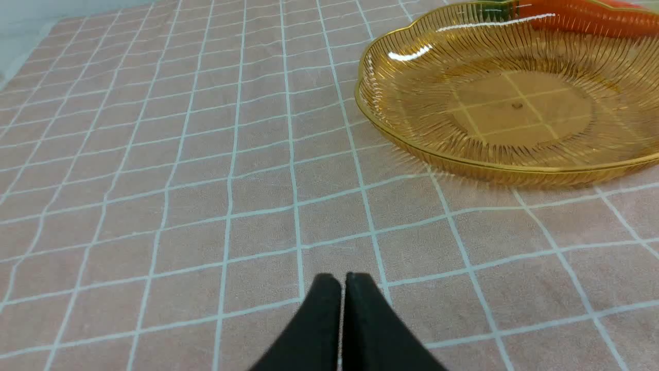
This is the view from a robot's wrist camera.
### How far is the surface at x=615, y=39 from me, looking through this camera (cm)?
36 cm

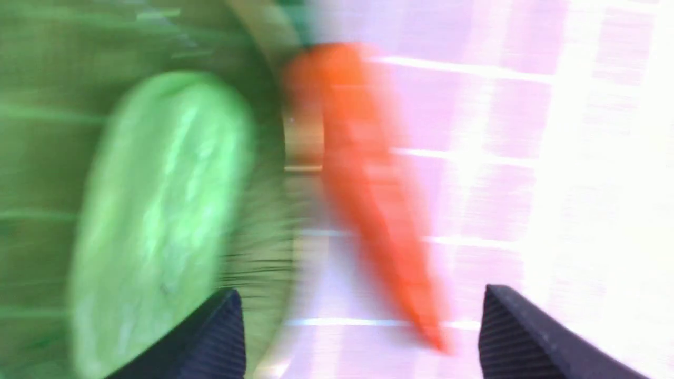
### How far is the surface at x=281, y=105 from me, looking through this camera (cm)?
21 cm

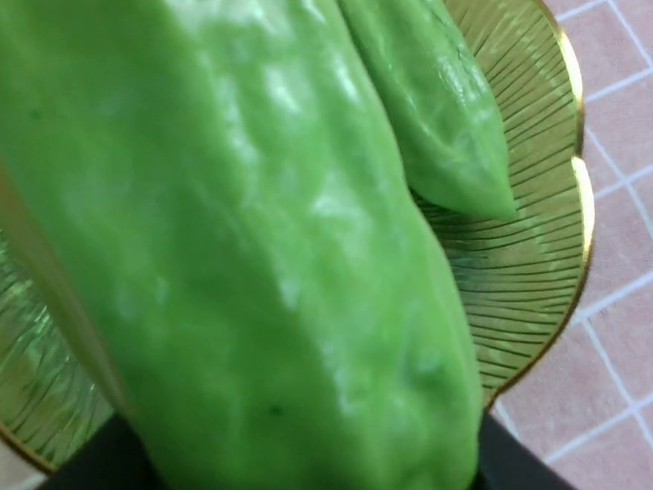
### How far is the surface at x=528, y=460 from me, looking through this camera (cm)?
9 cm

